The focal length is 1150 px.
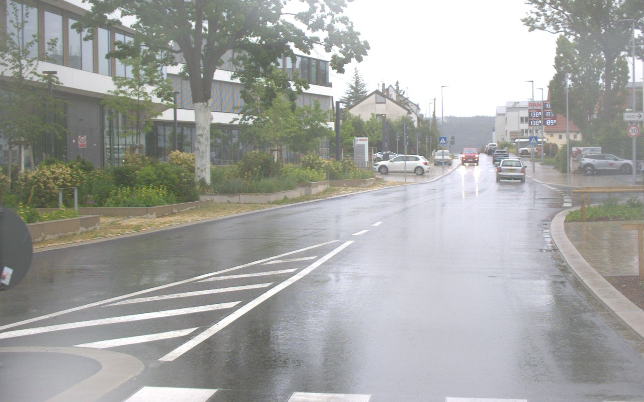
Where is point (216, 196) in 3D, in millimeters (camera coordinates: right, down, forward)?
(-2959, -6, 32897)

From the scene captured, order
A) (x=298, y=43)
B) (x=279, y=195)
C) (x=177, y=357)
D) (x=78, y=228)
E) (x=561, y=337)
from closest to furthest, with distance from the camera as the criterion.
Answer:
(x=177, y=357) → (x=561, y=337) → (x=78, y=228) → (x=279, y=195) → (x=298, y=43)

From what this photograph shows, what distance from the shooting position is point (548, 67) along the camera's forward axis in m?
11.8

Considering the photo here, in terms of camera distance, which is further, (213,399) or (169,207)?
(169,207)

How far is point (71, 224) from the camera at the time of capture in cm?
2120

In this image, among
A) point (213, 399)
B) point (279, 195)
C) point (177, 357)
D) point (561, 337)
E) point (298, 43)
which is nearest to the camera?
point (213, 399)

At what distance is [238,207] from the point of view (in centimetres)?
2982

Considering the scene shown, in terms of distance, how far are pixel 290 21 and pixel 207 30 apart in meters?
3.93

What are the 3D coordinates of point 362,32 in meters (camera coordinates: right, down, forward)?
(1.51, -5.79, 40.76)

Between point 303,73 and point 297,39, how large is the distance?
281cm

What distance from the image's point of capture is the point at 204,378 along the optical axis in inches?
303

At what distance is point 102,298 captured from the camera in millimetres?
11699

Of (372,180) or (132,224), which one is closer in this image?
(132,224)

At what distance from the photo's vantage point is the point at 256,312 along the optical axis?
10.9m

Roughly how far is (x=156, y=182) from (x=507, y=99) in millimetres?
20223

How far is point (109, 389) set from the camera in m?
7.18

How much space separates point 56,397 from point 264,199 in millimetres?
27868

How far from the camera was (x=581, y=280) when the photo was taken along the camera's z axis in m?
14.3

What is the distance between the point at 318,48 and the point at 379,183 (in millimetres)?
13018

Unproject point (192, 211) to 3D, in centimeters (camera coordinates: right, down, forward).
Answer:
(-309, 36, 2781)

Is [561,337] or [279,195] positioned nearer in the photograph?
[561,337]

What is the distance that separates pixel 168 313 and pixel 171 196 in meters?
18.8

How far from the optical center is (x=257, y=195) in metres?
35.7
